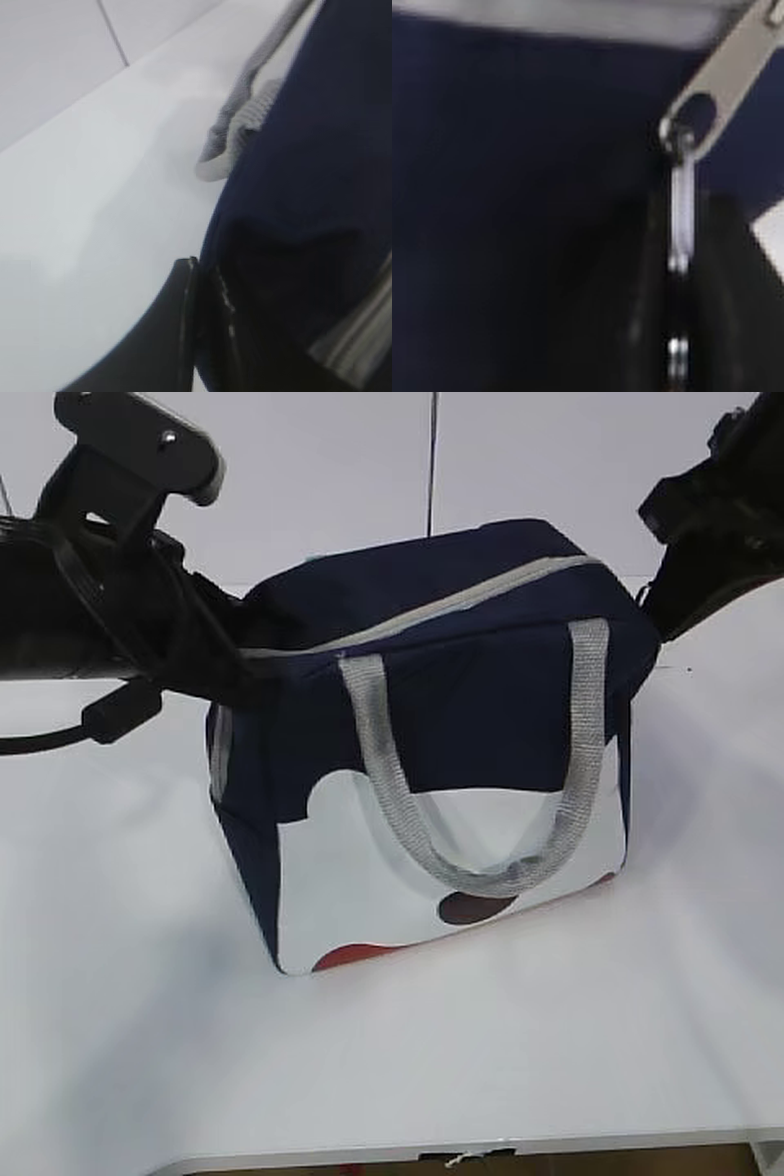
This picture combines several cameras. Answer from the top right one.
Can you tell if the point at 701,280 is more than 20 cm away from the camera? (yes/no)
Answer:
no
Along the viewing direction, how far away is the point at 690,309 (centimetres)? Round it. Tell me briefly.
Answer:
10 cm, roughly.
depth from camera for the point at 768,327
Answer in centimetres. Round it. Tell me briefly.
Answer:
Roughly 9 cm.
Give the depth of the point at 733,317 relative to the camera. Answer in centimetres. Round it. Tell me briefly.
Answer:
Around 9 cm.
